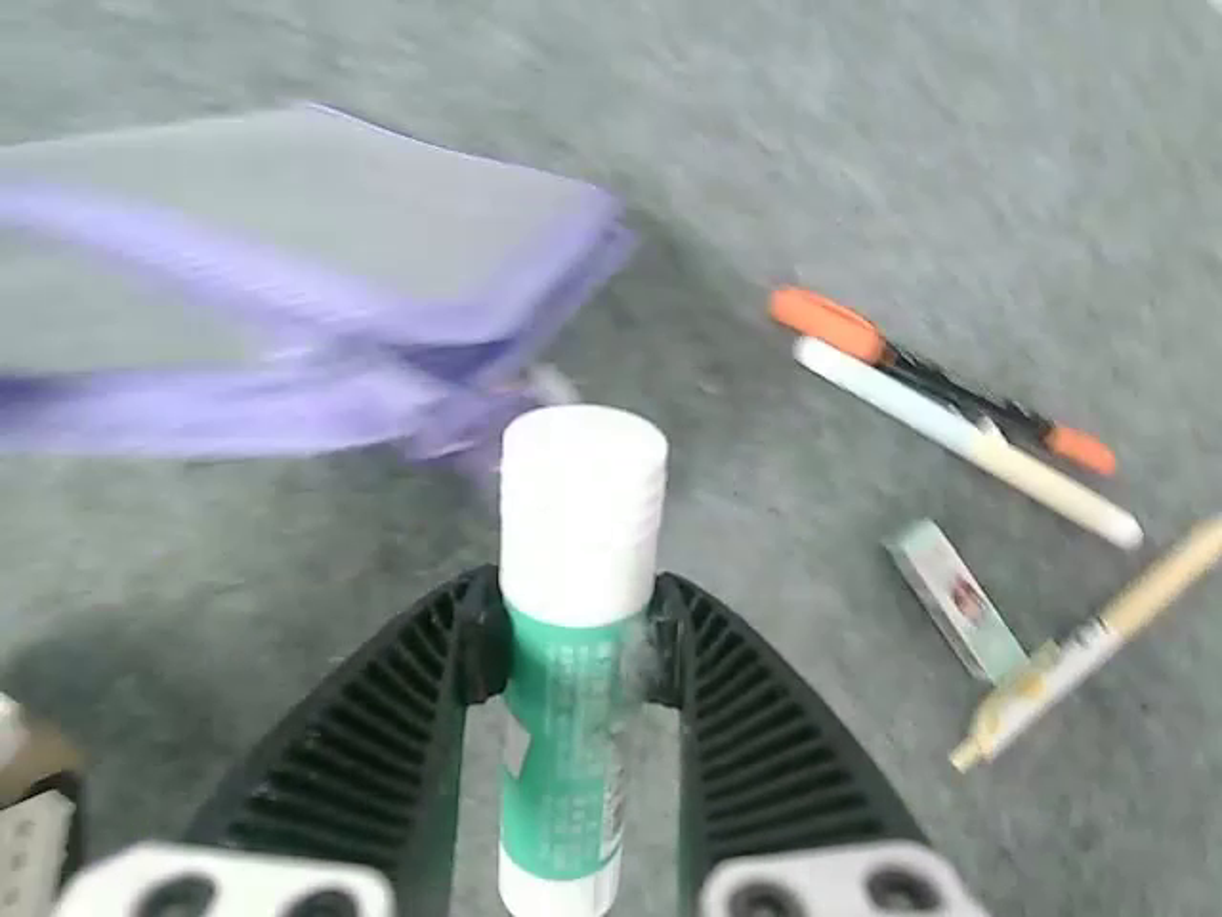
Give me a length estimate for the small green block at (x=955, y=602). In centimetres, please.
6.0
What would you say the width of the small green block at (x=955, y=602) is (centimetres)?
2.0
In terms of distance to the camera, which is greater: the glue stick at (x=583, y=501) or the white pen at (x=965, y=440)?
white pen
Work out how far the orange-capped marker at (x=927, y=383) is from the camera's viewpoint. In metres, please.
0.317
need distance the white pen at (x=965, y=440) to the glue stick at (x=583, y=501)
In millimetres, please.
241
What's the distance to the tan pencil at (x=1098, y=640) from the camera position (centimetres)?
31.4
